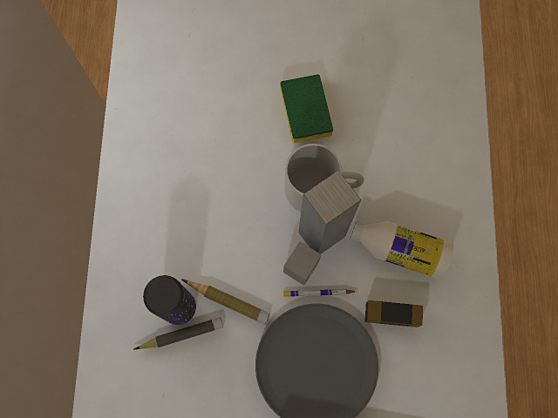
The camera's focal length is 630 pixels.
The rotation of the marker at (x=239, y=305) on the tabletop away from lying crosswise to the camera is 25 deg.
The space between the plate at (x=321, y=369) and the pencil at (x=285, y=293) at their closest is 0.6 in.
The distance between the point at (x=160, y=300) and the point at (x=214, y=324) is 5.2 in.
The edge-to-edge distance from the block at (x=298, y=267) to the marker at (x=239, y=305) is 2.5 in.
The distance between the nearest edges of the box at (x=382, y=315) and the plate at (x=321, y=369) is 0.3 in.
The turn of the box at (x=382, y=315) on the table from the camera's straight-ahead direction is 84 deg.
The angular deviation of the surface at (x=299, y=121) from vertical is 90 deg.
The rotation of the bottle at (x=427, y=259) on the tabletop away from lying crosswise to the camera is 19 deg.
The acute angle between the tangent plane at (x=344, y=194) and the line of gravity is 90 deg.
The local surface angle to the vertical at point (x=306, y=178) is 90 deg.
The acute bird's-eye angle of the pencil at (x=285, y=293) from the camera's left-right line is 2 deg.
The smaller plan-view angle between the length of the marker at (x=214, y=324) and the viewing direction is 73 deg.
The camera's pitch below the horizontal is 74 deg.
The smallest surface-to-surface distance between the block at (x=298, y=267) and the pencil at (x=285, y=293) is 0.3 in.
